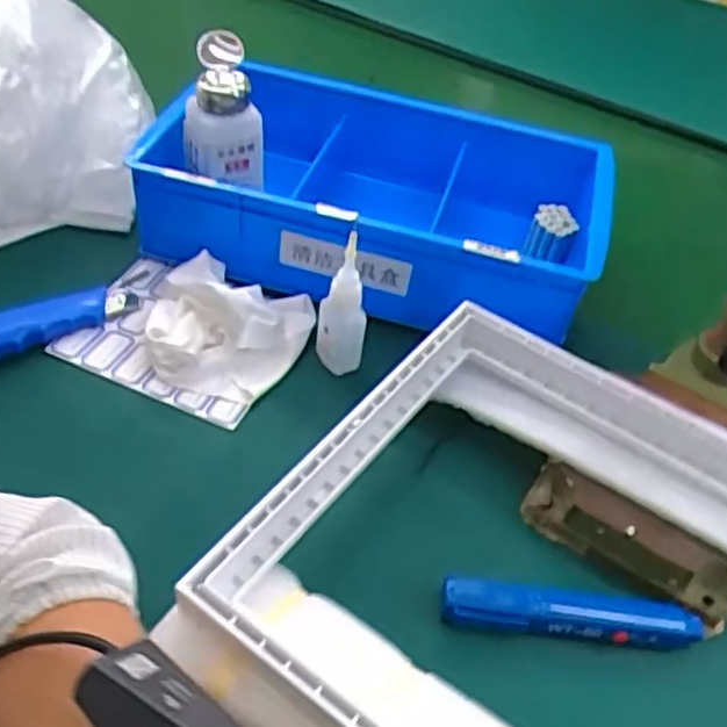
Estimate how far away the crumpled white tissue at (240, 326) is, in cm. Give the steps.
Edges: (157, 291), (300, 354)
Actual size across the line of sight ≈ 11.5 cm
Size in pixels = √((300 - 157)² + (354 - 291)²) = 156 px
Focal length ≈ 770 px
Depth = focal length × actual size / size in pixels = 770 × 11.5 / 156 = 56.8 cm
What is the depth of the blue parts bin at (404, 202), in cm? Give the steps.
Edges: (134, 149), (606, 262)
Actual size across the line of sight ≈ 41.4 cm
Size in pixels = √((606 - 134)² + (262 - 149)²) = 485 px
Depth = focal length × actual size / size in pixels = 770 × 41.4 / 485 = 65.7 cm
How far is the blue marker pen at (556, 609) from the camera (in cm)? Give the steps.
Edges: (441, 600), (705, 628)
Actual size across the line of sight ≈ 15.1 cm
Size in pixels = √((705 - 441)² + (628 - 600)²) = 265 px
Depth = focal length × actual size / size in pixels = 770 × 15.1 / 265 = 43.9 cm
